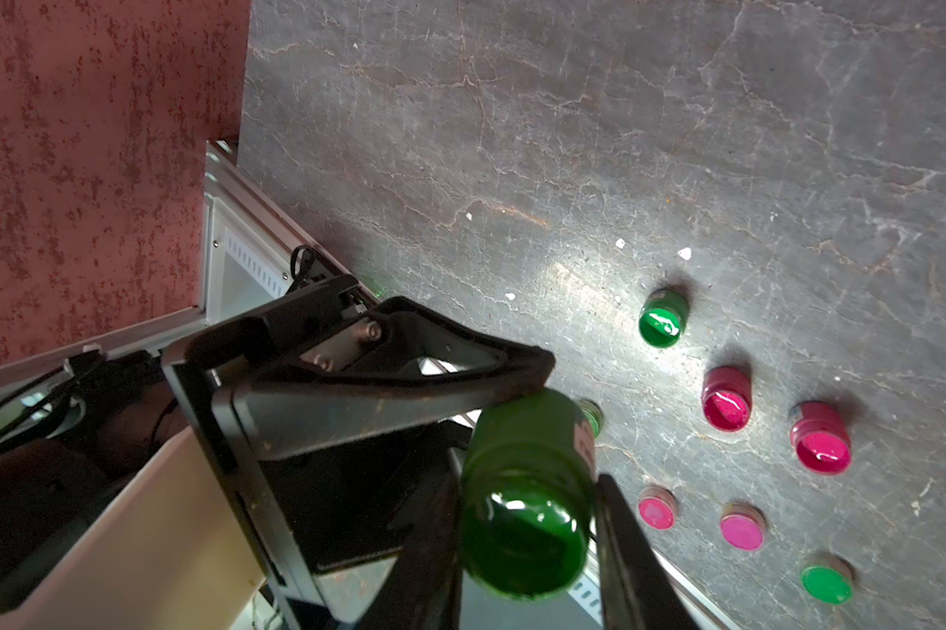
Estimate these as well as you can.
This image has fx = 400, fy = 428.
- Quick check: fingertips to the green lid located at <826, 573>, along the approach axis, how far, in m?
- Estimated 0.113 m.
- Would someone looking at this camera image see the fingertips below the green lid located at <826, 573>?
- No.
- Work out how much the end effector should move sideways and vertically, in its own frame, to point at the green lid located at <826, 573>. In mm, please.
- It's 221 mm right and 232 mm down.
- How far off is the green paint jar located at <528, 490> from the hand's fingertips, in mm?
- It's 16 mm.
